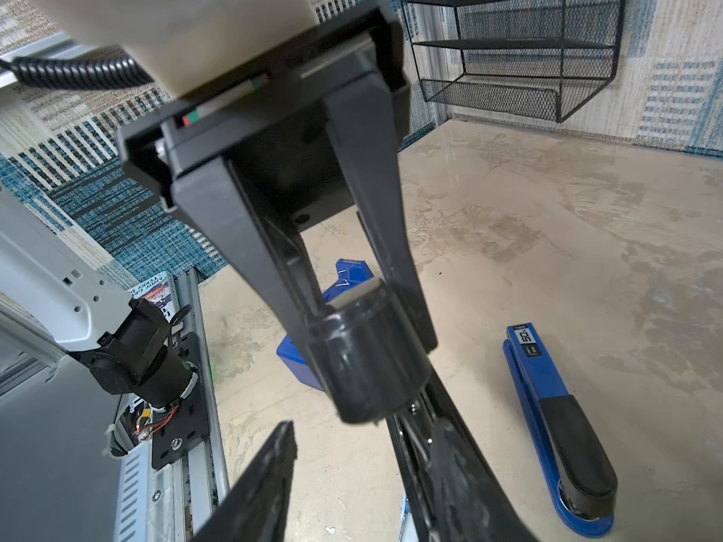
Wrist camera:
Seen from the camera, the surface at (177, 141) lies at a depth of 0.093 metres.
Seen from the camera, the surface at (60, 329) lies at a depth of 0.309 metres.
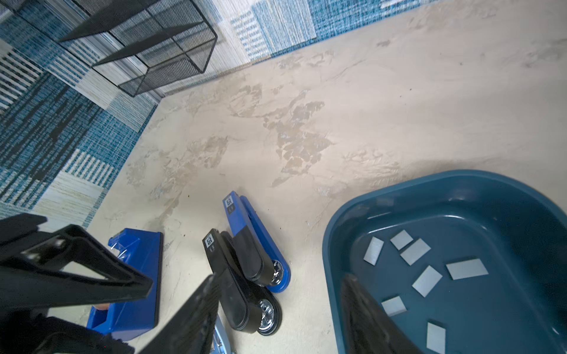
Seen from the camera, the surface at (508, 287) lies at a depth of 0.168 metres.
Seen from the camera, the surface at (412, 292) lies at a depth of 0.193 metres.
